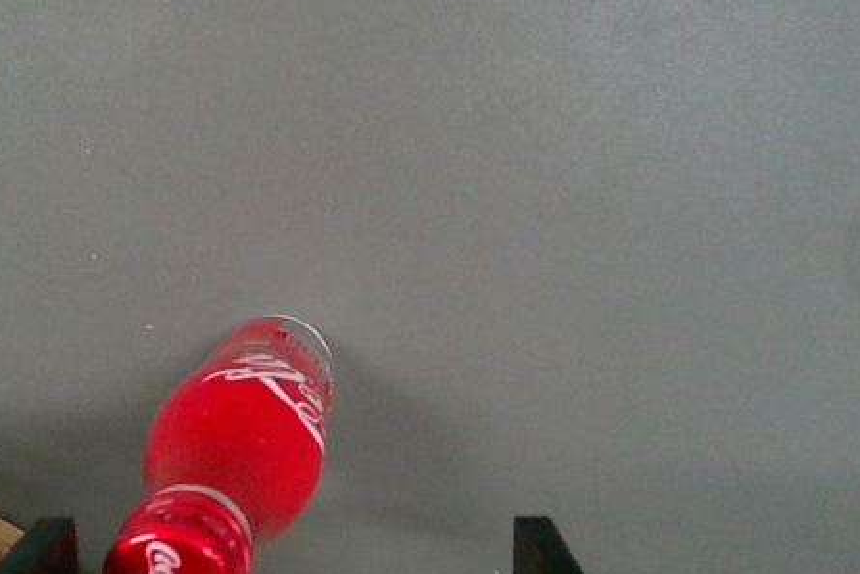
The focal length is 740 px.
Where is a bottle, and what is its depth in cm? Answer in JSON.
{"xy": [237, 434], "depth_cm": 19.0}
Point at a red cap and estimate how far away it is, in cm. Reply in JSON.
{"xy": [177, 565], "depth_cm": 14.2}
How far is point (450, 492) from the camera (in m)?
0.331
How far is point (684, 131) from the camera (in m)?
0.313
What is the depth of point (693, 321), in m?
0.322
